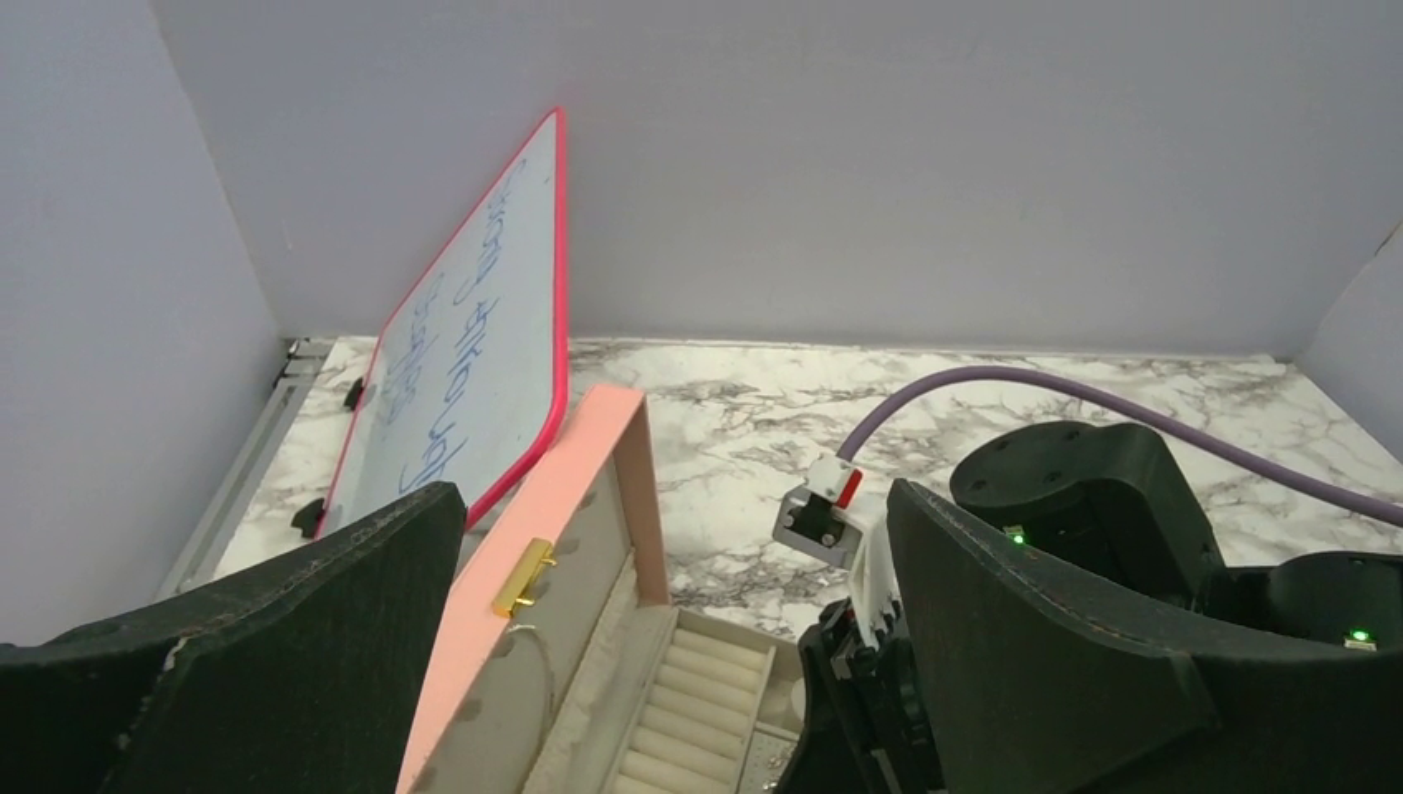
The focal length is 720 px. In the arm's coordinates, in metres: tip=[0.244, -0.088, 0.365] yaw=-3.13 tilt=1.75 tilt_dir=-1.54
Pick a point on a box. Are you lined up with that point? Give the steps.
Box: pixel (601, 693)
Where the gripper would land if lowered vertically: below the image
Offset right in the image ≈ -0.027 m
Offset up in the image ≈ 0.090 m
Image right, in the arm's axes = (cos(yaw), sin(yaw)) = (cos(-3.13), sin(-3.13)) = (-1.000, -0.012)
Image up, in the arm's axes = (-sin(yaw), cos(yaw)) = (0.012, -1.000)
Move = offset right × image right + offset up × image up = -0.027 × (-1.000, -0.012) + 0.090 × (0.012, -1.000) = (0.028, -0.090) m
Goal = tip + move = (0.244, -0.088) + (0.028, -0.090) = (0.272, -0.178) m
Distance to move = √(0.028² + (-0.090)²) = 0.094 m
Lined up (within 0.02 m)? 0.094 ≥ 0.02, so no
